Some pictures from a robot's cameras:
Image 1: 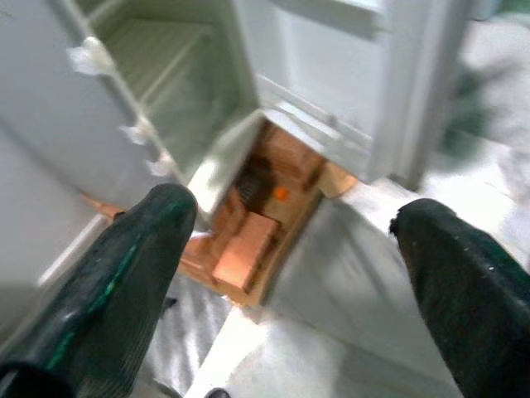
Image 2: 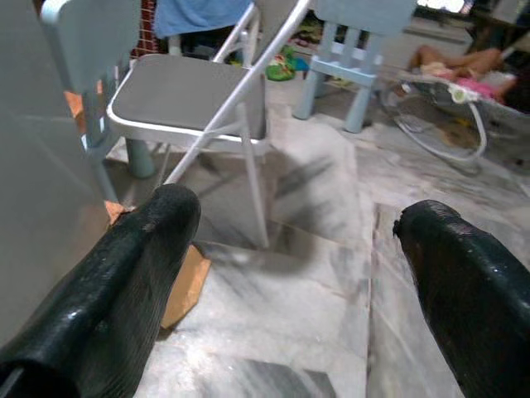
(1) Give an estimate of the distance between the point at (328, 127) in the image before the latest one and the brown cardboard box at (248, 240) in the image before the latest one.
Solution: 37.1 centimetres
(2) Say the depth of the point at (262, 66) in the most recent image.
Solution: 61.6 centimetres
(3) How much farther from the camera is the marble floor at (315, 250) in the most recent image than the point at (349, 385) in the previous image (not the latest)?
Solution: 32.3 centimetres
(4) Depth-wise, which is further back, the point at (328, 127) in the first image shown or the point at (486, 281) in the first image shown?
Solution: The point at (328, 127) in the first image shown
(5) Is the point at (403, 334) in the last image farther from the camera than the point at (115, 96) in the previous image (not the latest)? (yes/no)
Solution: Yes
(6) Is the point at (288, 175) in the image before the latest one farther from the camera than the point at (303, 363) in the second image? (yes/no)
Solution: Yes
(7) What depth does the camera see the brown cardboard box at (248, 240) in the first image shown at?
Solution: 88.3 centimetres
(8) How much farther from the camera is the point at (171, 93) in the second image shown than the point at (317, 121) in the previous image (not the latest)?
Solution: 12.9 centimetres
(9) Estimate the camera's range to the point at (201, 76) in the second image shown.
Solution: 91.4 centimetres
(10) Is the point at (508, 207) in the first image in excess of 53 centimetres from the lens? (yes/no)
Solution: Yes
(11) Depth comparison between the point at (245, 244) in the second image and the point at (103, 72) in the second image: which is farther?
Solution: The point at (245, 244) in the second image
